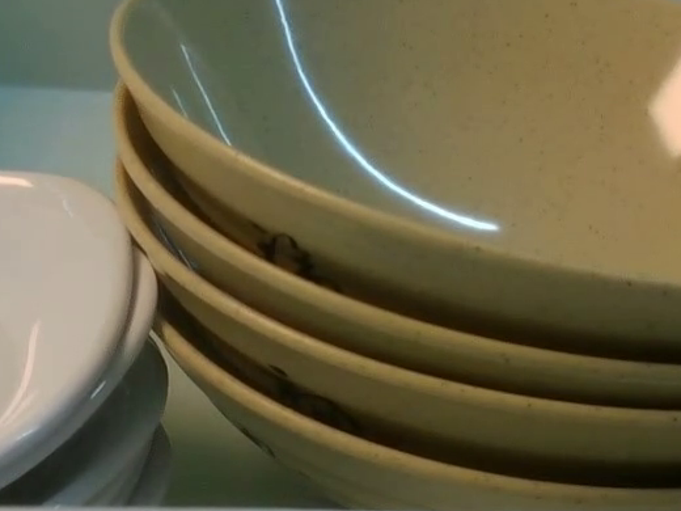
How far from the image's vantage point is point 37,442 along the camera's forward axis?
0.243 metres

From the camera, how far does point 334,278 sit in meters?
0.251

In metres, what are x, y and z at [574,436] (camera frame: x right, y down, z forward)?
(0.049, 0.038, 0.246)

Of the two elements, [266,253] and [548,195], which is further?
[548,195]

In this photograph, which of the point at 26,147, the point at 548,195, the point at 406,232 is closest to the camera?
the point at 406,232

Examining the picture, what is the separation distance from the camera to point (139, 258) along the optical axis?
27.9 cm

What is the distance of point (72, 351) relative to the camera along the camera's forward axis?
0.258m

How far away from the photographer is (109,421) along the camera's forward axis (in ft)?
0.870

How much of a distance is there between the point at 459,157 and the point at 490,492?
0.546 feet

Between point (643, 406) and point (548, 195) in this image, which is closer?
point (643, 406)

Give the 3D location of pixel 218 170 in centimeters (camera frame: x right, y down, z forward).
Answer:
(-2.6, -1.8, 25.1)

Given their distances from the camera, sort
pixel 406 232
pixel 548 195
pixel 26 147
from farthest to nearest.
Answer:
1. pixel 26 147
2. pixel 548 195
3. pixel 406 232

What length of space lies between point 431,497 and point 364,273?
5.4 centimetres

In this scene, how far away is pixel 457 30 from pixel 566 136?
0.051 meters

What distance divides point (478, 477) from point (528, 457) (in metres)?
0.013

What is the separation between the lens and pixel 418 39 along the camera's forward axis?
0.398m

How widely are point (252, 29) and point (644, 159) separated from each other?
13.1cm

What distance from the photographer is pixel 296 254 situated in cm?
25.2

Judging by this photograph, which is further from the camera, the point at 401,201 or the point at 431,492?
the point at 401,201

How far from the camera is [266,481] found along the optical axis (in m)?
0.347

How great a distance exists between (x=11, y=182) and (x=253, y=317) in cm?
8.3

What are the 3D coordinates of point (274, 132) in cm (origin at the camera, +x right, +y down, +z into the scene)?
(-2.1, -3.8, 37.0)

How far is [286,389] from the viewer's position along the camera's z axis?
27.1 cm
